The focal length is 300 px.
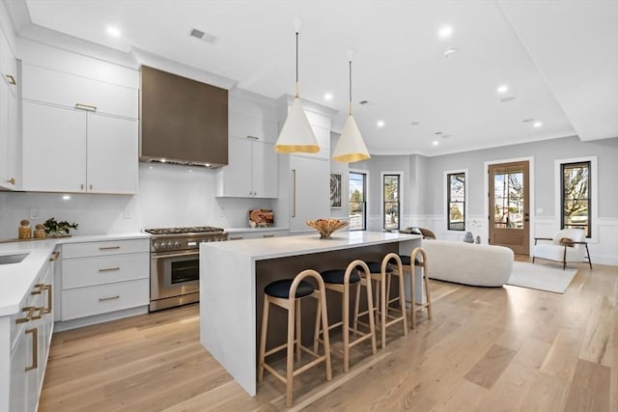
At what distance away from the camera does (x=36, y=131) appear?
2.89m

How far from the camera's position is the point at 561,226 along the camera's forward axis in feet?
21.5

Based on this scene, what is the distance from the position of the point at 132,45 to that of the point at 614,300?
21.0 feet

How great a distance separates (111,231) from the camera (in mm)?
3594

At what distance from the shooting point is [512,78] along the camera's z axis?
3885 millimetres

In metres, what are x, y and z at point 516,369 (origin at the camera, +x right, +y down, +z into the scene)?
(1.52, 1.19, 2.20)

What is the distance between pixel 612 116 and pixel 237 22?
5621 millimetres

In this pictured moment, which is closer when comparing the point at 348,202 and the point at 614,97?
the point at 614,97

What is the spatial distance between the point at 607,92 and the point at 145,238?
18.9 ft

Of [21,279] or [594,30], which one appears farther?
[594,30]

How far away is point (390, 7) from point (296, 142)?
4.52 feet

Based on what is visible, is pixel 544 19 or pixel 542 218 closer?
pixel 544 19

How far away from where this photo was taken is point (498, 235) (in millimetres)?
7516

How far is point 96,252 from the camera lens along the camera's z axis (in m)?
3.02

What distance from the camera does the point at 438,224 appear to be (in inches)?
339

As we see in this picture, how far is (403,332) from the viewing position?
2822mm

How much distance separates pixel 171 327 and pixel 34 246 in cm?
136

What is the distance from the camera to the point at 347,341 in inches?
85.4

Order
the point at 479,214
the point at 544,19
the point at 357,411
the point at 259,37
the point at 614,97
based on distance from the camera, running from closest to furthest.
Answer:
the point at 357,411
the point at 544,19
the point at 259,37
the point at 614,97
the point at 479,214

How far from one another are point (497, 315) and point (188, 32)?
14.3 ft

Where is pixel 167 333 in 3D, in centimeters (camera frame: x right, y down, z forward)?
(-134, 121, 285)

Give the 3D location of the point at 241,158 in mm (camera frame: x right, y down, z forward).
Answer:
(-980, -691, 4387)

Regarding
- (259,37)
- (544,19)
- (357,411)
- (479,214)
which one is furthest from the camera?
(479,214)
